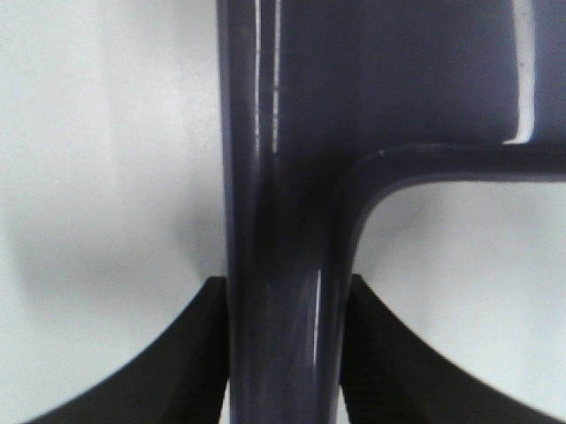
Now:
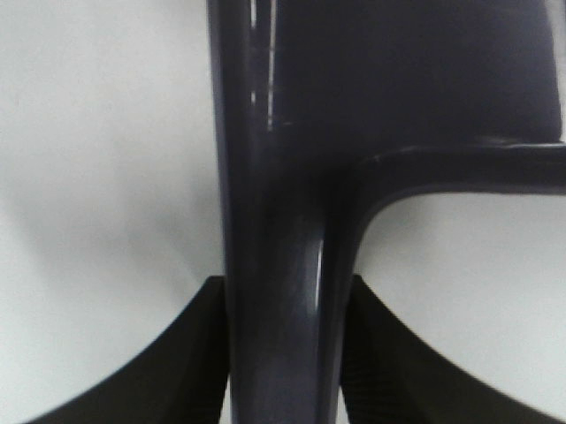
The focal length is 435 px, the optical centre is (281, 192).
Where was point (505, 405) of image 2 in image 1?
on the gripper
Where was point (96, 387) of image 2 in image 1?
on the gripper
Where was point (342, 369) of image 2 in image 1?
on the gripper
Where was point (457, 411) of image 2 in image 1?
on the gripper
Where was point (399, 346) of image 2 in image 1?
on the gripper
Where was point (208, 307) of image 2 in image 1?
on the gripper
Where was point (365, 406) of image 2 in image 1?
on the gripper
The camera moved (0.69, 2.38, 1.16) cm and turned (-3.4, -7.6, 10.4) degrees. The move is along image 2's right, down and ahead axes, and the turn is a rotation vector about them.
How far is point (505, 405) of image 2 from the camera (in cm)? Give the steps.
Match in image 1: it moves with the camera, so can't triangulate
Depth ≈ 6.4 cm
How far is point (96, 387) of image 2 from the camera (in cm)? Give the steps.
Match in image 1: it moves with the camera, so can't triangulate
Depth ≈ 6.9 cm
